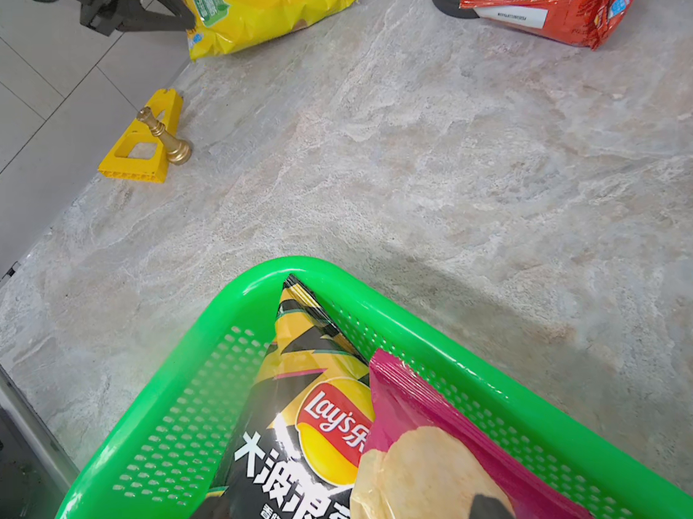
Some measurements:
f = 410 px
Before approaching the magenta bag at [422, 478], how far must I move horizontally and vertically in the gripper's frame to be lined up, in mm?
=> Right: 30mm, down: 60mm
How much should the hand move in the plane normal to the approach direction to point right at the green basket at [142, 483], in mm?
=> Left: 147mm, down: 161mm
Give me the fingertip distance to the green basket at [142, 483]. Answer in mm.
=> 257mm
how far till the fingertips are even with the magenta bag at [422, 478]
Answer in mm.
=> 59mm
